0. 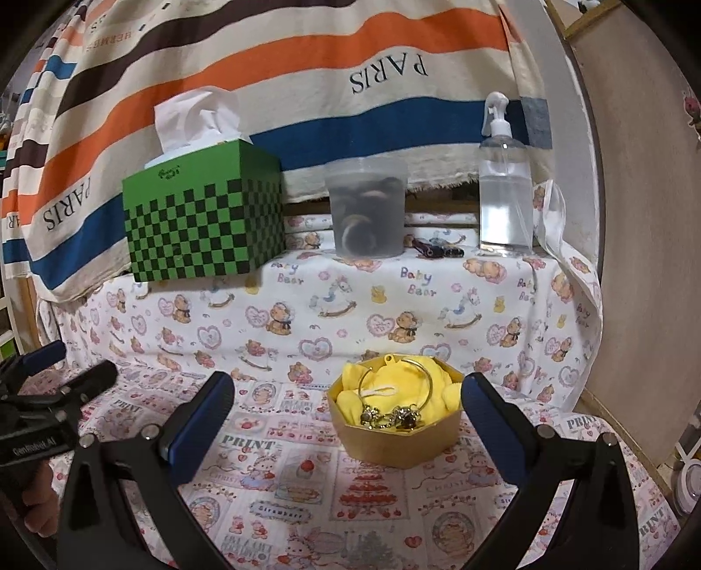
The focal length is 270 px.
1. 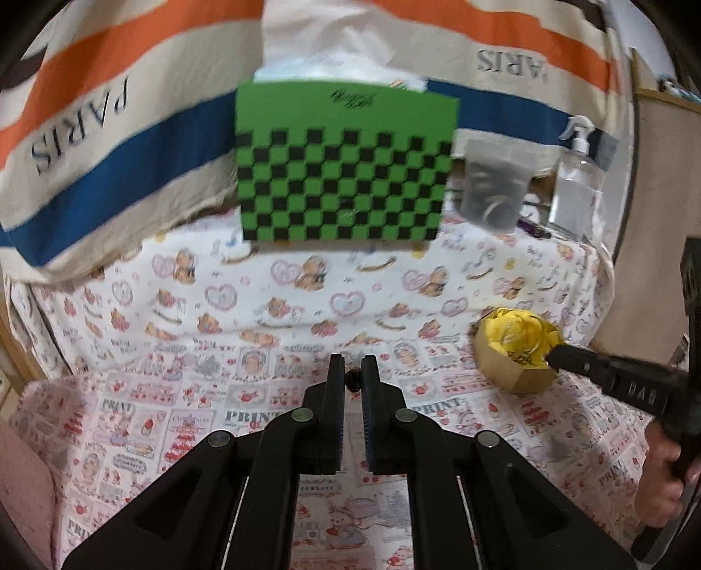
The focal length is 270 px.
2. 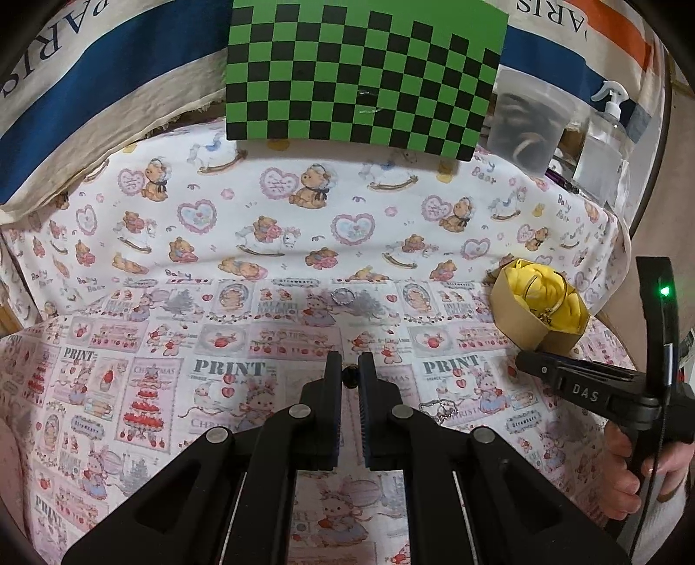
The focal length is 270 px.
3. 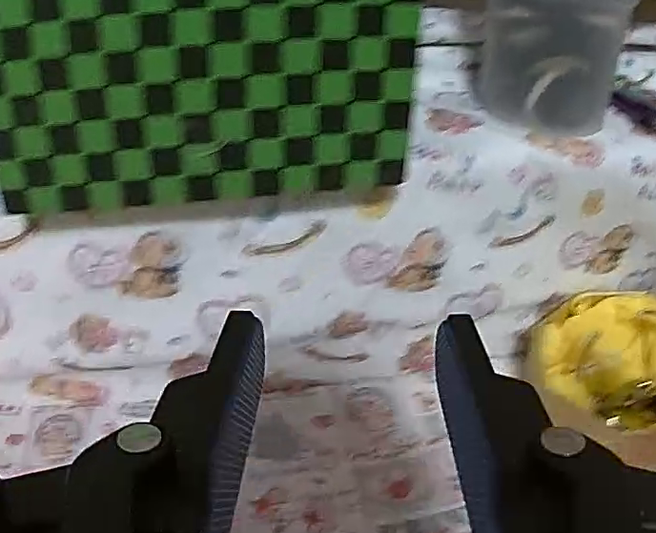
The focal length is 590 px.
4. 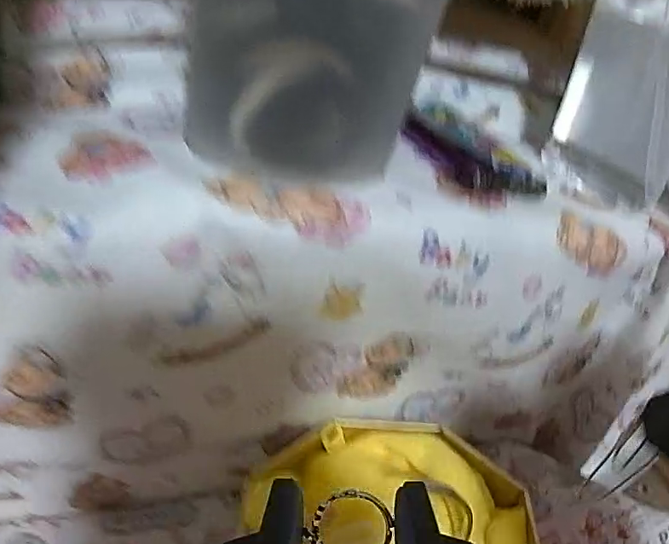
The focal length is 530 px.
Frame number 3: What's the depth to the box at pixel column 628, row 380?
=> 31.0 centimetres
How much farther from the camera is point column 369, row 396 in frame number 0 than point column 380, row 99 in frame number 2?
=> 10.5 centimetres
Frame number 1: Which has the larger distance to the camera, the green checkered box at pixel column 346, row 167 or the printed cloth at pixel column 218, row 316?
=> the printed cloth
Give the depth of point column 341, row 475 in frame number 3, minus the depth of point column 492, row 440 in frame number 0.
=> 21.3 centimetres
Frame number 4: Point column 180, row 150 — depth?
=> 16.7 centimetres
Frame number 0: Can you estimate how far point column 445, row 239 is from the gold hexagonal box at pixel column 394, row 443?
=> 26.6 centimetres
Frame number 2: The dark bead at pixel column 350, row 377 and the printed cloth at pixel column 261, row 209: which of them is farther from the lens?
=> the printed cloth
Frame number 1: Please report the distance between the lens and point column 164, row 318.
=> 26.0 centimetres
